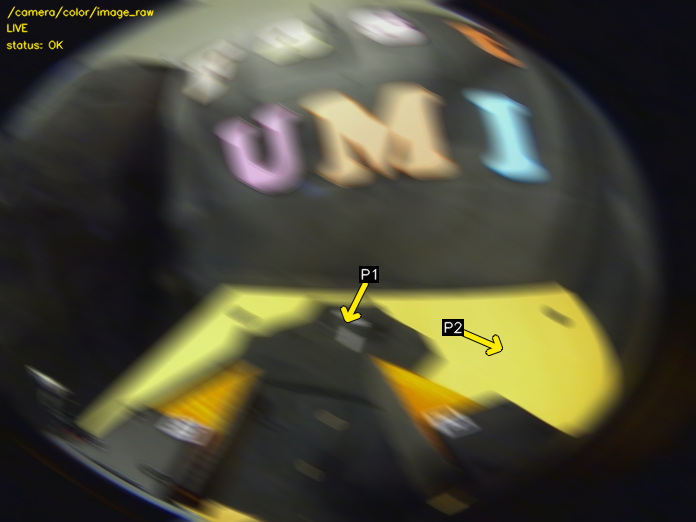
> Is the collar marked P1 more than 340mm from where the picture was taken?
yep
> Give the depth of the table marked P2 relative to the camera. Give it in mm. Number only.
362
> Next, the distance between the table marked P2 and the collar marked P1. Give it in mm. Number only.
329
